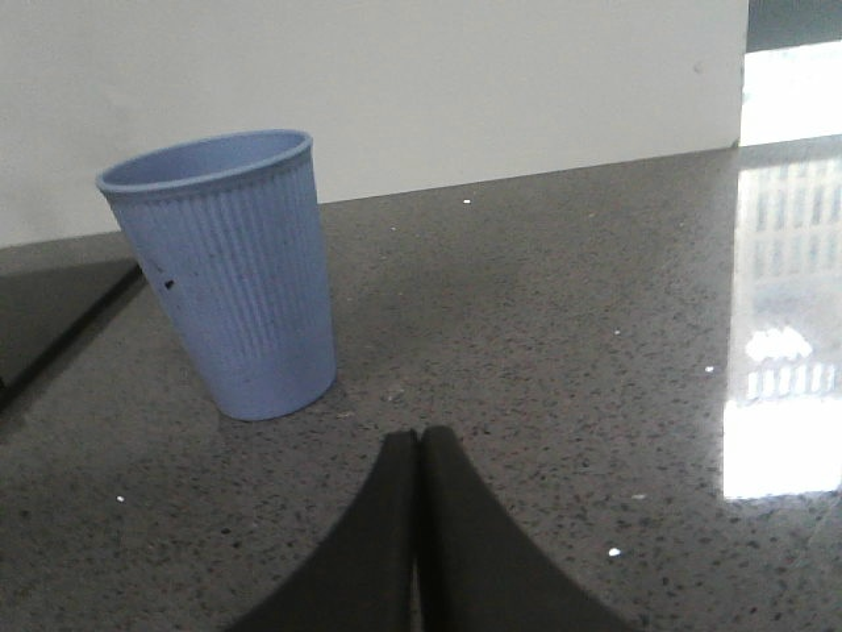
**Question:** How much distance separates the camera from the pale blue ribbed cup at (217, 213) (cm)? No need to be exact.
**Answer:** 23

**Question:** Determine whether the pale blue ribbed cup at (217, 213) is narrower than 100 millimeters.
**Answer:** yes

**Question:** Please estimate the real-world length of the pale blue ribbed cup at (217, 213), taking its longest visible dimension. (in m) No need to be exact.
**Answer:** 0.13

